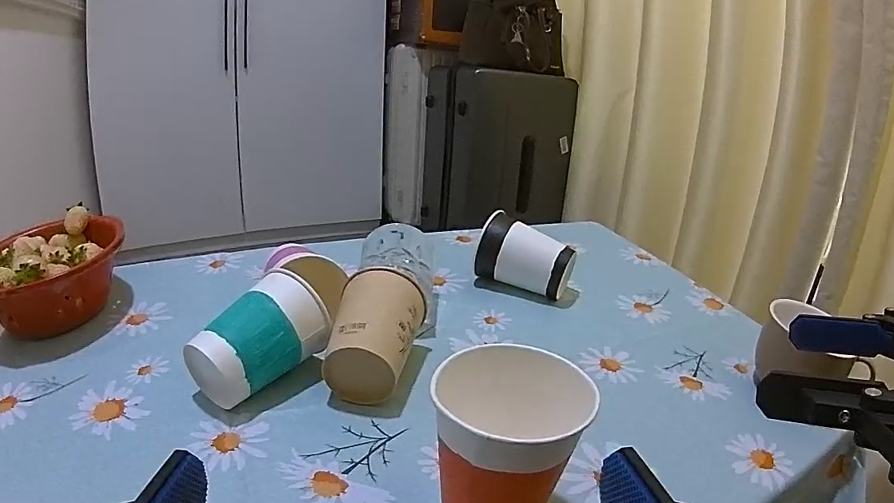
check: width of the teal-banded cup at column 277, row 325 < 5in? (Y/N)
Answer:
Y
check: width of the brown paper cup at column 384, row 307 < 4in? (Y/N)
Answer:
Y
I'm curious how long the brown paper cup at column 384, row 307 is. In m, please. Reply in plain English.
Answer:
The estimate for the length of the brown paper cup at column 384, row 307 is 0.104m.
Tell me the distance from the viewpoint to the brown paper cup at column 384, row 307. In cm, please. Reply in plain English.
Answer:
In camera coordinates, the brown paper cup at column 384, row 307 has a depth of 34.6cm.
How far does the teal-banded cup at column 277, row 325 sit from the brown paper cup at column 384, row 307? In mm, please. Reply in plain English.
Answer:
The brown paper cup at column 384, row 307 and the teal-banded cup at column 277, row 325 are 75mm apart.
